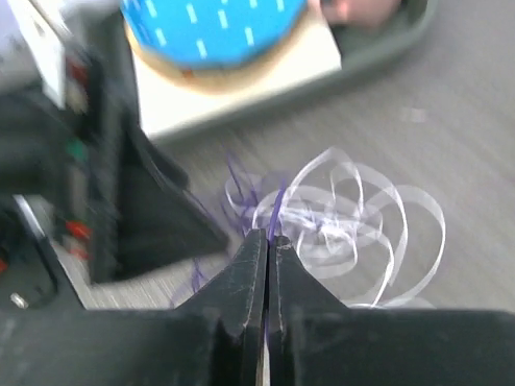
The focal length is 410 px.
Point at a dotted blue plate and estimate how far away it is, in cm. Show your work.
Pixel: (213, 4)
Edges: (122, 6), (304, 6)
Apparent size = 304 - 122 = 182 px
True size ~ 18.5 cm
Depth = focal length * true size / apparent size = 410 * 18.5 / 182 = 41.7 cm
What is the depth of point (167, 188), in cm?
21.3
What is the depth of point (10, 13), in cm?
57.2
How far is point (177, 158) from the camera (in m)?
0.434
